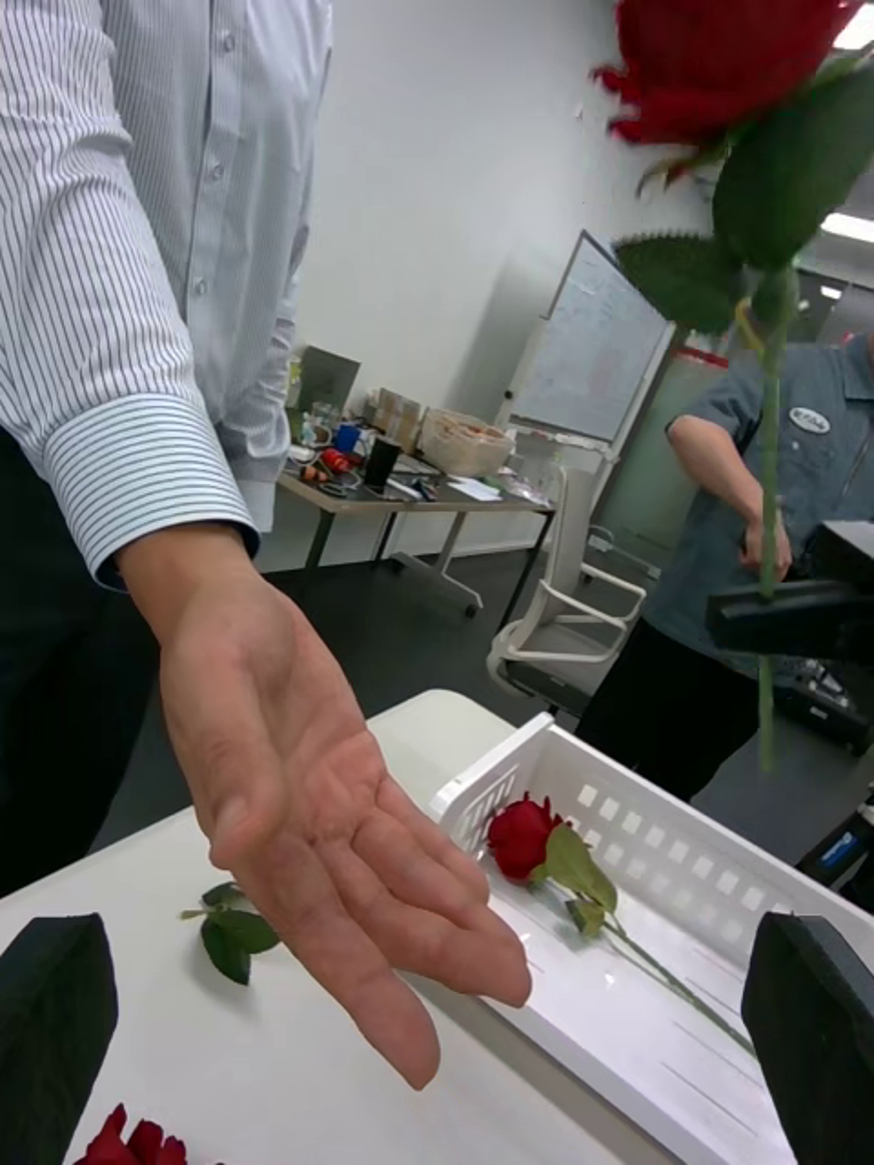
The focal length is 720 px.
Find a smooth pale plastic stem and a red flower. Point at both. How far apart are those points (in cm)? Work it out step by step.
Smooth pale plastic stem: pixel (610, 923), depth: about 65.1 cm
Red flower: pixel (519, 840), depth: about 64.2 cm
Difference in the image plane: about 11.8 cm
Depth difference = 65.1 - 64.2 = 0.9 cm
Straight-line distance = sqrt(difference in the image plane^2 + depth difference^2) = sqrt(11.8^2 + 0.9^2) = 11.8 cm
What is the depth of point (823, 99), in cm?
23.1
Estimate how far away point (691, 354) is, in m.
4.956
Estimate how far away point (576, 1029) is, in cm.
53.1
